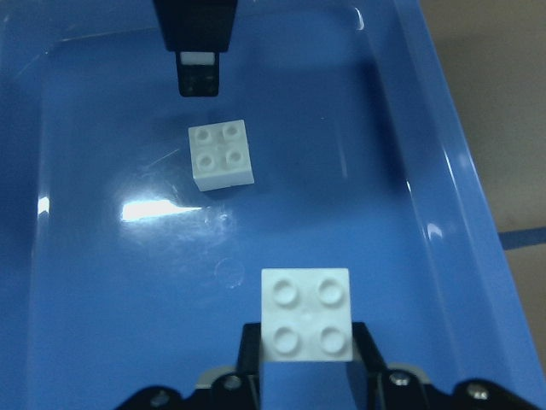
Can you estimate how far the surface at (11, 217) is from the surface at (348, 387)? ~199 mm.
From where the camera sits, does the surface at (147, 191) lie nearer than the surface at (278, 297)? No.
Which is the more distant of the surface at (348, 387) and the surface at (229, 92)? The surface at (229, 92).
How far off is the surface at (164, 309) from whoever took this picture? ~209 mm.
The surface at (357, 111) from the surface at (164, 309), distance? ~162 mm.
Guess how far the surface at (11, 217) is from the lens. ~214 mm.
I want to know how far the surface at (357, 111) is from the camera. ~247 mm.
